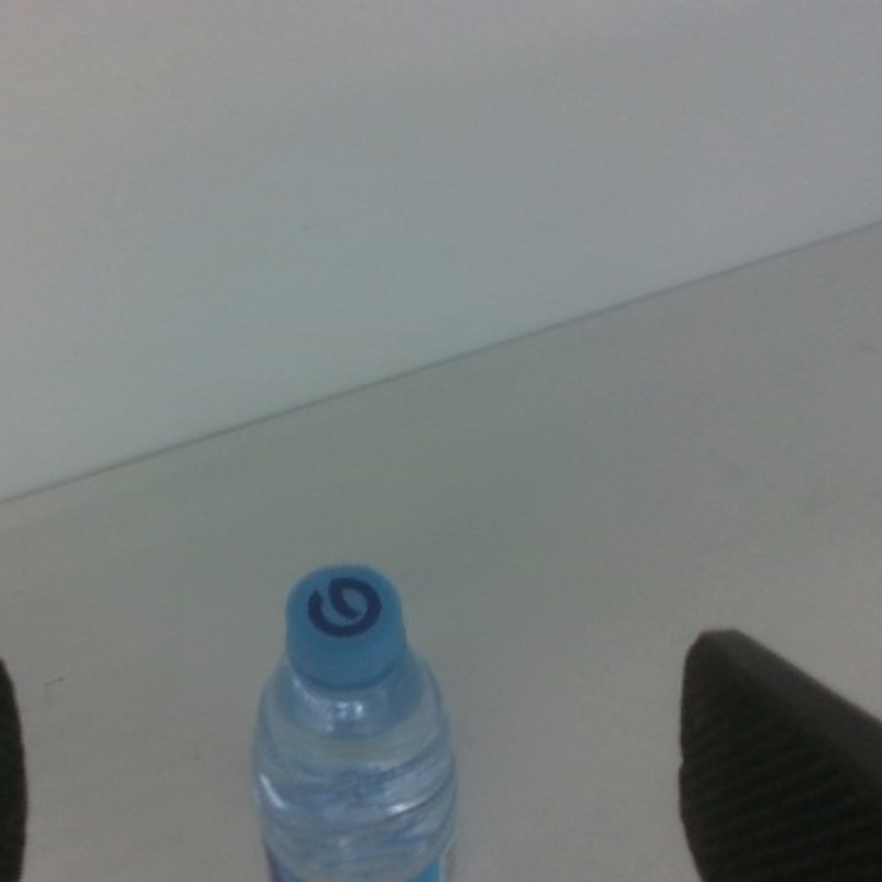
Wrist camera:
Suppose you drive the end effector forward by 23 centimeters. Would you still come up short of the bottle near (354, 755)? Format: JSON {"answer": false}
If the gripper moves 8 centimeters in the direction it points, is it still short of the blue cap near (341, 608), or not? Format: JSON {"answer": true}
